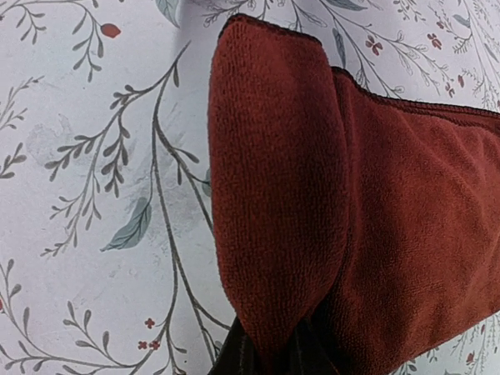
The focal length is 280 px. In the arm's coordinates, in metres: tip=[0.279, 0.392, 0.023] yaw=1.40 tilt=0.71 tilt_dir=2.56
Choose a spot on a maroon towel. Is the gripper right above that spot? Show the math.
Maroon towel: at (365, 207)
Where the gripper would land: (271, 318)
Error right in the picture ≈ 0.047 m
Error up in the picture ≈ 0.041 m
Picture right, in the arm's axes = (cos(yaw), sin(yaw)) = (cos(1.40), sin(1.40)) = (0.170, 0.985)
Picture up, in the arm's axes = (-sin(yaw), cos(yaw)) = (-0.985, 0.170)
Move = error right · picture right + error up · picture up = 0.047 · (0.170, 0.985) + 0.041 · (-0.985, 0.170) = (-0.032, 0.053) m
Target = tip + move = (0.279, 0.392) + (-0.032, 0.053) = (0.247, 0.445) m
Distance to move = √((-0.032)² + 0.053²) = 0.062 m
Lined up (within 0.02 m)? 0.062 ≥ 0.02, so no
